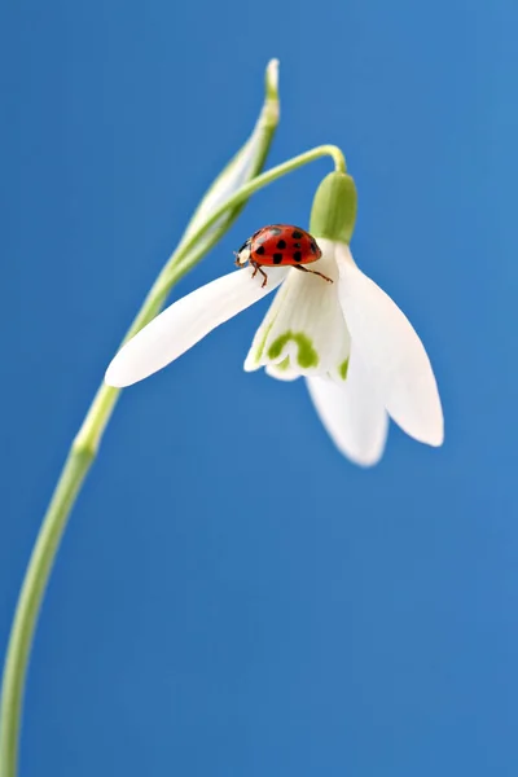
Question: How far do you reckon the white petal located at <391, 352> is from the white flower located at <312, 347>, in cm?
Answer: 0.9 centimetres.

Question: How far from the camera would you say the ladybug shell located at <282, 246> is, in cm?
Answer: 13.9 centimetres.

